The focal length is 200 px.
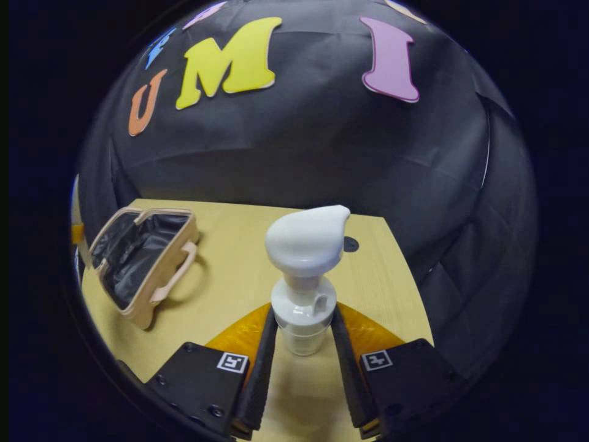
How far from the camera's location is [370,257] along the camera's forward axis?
42.8cm

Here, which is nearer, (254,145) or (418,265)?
(254,145)

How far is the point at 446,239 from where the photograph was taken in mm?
697

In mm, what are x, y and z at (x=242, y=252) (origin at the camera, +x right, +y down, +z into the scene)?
(-115, 76, 426)

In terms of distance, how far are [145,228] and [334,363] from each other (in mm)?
552

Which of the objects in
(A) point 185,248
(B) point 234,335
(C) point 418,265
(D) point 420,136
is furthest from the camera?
(C) point 418,265

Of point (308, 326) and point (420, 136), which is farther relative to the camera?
point (420, 136)

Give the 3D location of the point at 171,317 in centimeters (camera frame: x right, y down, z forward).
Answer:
(-21.9, 18.3, 26.6)

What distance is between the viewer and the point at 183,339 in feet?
0.764

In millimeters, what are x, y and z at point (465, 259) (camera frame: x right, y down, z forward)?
(737, 166, 623)

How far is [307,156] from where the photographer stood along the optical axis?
541 mm

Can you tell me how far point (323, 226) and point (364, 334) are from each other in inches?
2.78

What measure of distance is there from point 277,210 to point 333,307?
0.501 metres

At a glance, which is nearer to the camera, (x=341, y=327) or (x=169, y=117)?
(x=341, y=327)

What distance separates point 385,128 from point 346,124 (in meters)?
0.115

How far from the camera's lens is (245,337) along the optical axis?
0.297 ft

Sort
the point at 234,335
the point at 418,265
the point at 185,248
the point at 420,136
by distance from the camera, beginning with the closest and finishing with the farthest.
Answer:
the point at 234,335
the point at 185,248
the point at 420,136
the point at 418,265

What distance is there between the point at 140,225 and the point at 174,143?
0.321 meters

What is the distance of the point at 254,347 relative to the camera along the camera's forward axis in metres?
0.082

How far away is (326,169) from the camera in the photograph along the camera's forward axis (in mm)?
561

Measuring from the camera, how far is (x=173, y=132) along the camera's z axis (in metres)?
0.512

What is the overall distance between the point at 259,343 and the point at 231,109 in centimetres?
59.5

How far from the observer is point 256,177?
589 mm
